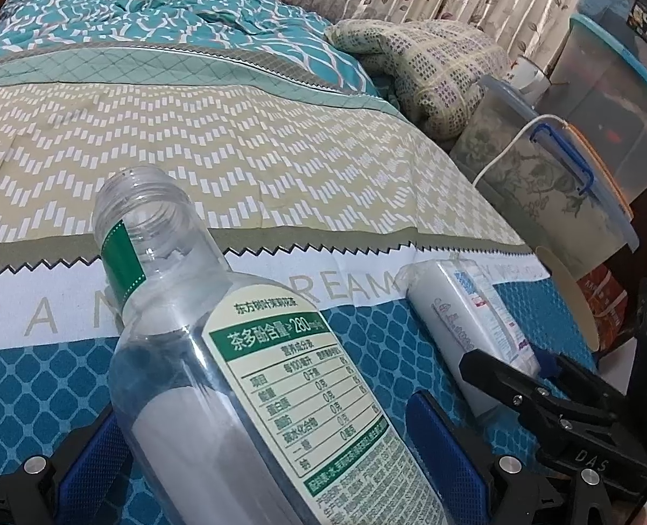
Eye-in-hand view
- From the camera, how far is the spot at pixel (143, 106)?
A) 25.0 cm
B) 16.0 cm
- A
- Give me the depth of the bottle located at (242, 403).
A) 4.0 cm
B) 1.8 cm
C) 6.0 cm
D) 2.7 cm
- C
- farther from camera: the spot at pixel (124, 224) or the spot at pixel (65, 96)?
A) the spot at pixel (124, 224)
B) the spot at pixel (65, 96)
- B
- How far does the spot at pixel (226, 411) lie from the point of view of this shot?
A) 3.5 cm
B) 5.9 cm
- B
